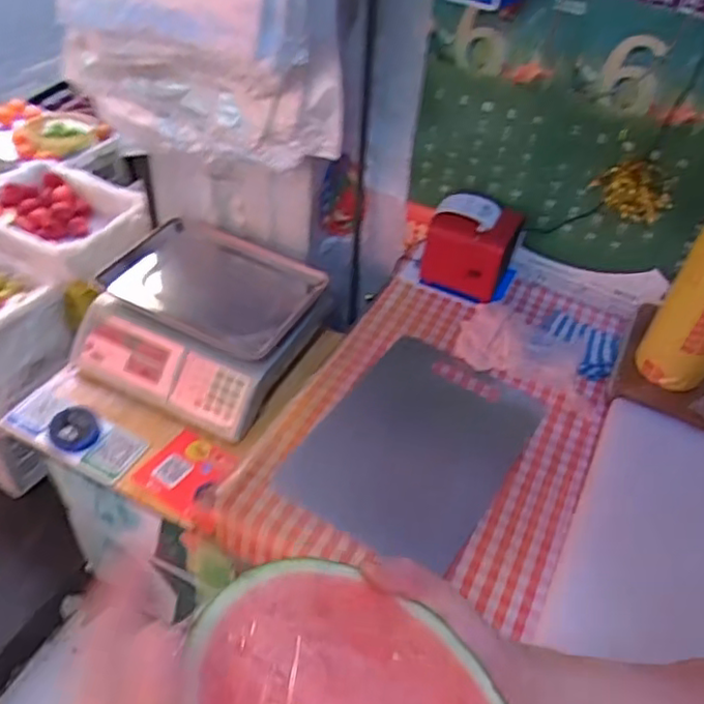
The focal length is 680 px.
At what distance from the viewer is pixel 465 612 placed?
0.411 metres

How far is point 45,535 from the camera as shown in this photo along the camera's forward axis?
58.39 inches

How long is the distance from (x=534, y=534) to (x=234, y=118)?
0.727 m

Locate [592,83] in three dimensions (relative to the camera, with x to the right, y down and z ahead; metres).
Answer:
(0.321, -0.358, 0.909)

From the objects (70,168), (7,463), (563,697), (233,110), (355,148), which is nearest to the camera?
(563,697)

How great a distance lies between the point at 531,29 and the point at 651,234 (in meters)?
0.341

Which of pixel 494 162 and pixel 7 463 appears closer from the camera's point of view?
pixel 494 162

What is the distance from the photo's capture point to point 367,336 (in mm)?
1036

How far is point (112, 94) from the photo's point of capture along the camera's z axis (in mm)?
1019

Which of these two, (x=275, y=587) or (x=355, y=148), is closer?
(x=275, y=587)

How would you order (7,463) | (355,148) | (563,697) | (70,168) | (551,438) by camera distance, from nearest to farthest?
1. (563,697)
2. (551,438)
3. (355,148)
4. (7,463)
5. (70,168)

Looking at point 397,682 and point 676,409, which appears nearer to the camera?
point 397,682

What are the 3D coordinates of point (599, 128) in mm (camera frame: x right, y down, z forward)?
(347, -313, 955)

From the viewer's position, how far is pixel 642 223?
3.184ft

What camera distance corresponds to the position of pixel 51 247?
4.933ft

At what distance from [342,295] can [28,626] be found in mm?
947

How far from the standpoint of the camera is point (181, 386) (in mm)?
1075

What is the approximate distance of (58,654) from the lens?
1.423 m

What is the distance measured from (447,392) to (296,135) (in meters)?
0.452

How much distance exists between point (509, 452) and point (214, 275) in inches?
23.41

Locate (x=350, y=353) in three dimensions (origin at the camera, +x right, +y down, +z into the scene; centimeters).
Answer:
(-0.2, 0.2, 101.3)

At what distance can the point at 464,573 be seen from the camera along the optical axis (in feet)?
2.520

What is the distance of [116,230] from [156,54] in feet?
2.095
